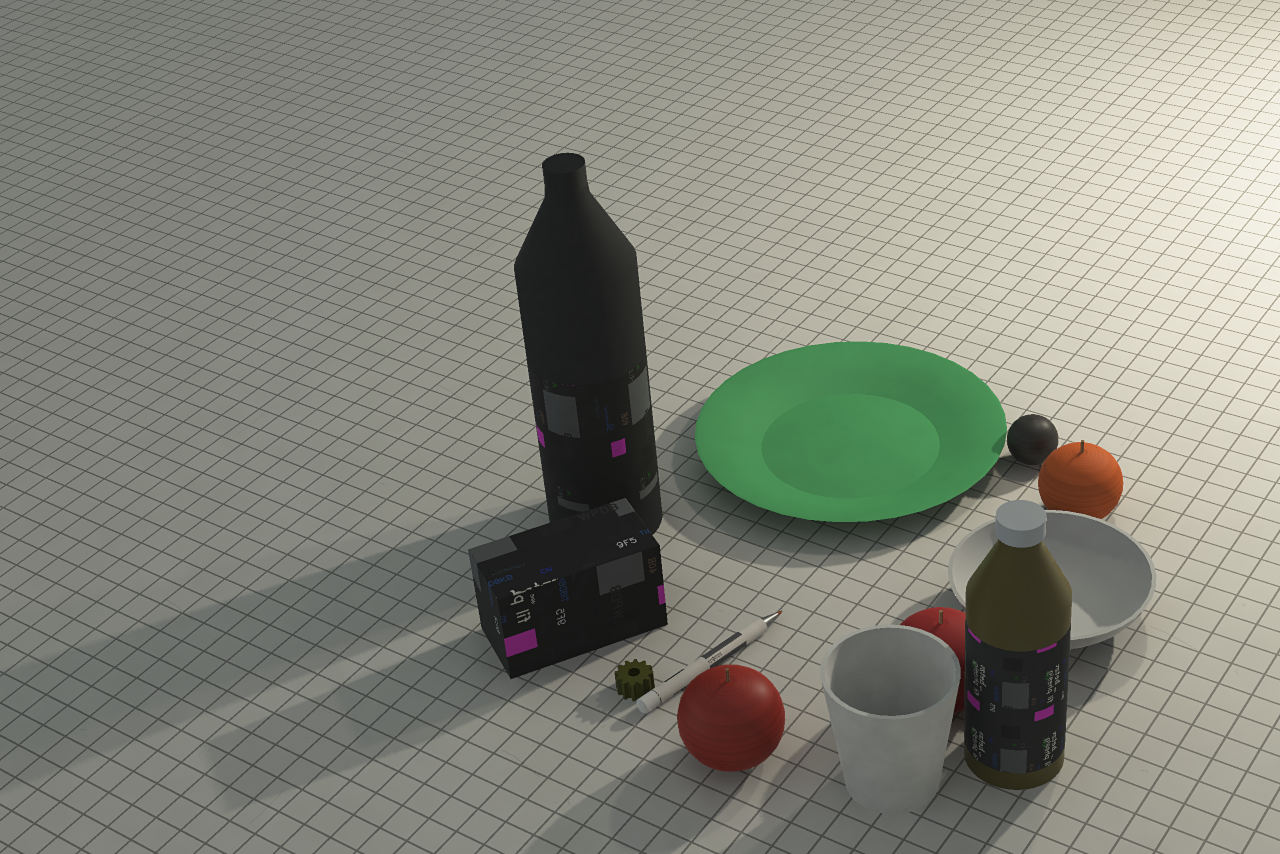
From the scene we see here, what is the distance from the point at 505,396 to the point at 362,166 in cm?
47.6

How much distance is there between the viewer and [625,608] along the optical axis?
4.722ft

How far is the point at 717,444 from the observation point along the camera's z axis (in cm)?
161.3

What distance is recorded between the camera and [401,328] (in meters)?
1.83

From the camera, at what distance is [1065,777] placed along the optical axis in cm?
130.9

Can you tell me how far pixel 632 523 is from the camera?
4.735 ft

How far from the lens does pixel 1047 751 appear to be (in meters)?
1.29

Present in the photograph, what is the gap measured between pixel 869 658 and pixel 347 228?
0.88 metres

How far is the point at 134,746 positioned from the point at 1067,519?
26.94 inches

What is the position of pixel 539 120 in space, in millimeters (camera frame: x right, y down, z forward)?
(-107, -325, 2146)

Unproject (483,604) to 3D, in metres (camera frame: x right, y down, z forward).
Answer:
(-0.112, 0.127, 1.443)

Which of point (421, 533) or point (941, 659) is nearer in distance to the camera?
point (941, 659)

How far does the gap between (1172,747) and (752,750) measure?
27.6cm

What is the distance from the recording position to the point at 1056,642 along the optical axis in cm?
124.0

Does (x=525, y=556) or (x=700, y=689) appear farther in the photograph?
(x=525, y=556)

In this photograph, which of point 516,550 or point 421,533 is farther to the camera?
point 421,533

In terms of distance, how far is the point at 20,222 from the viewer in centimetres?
205.8
